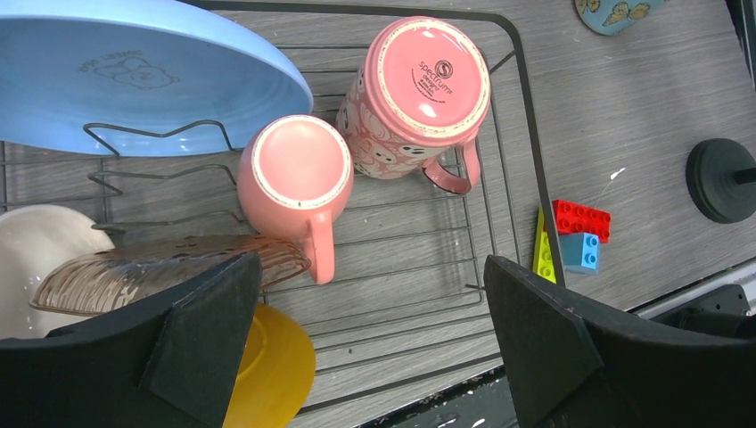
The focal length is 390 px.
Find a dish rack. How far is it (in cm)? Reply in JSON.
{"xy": [400, 303], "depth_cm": 36.1}
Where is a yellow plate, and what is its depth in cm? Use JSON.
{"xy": [276, 369], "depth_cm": 22.7}
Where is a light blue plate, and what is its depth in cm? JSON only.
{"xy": [148, 66], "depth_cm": 22.1}
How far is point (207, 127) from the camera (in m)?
0.286
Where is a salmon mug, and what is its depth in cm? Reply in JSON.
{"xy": [413, 111], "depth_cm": 23.8}
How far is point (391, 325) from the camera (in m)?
0.356
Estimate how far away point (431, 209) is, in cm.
38.1
